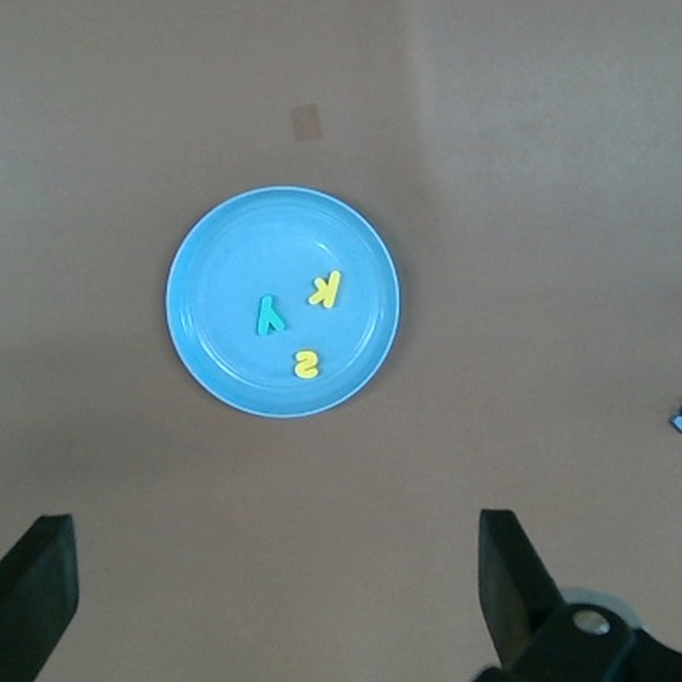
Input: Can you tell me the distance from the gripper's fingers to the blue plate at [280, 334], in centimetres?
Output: 43.8
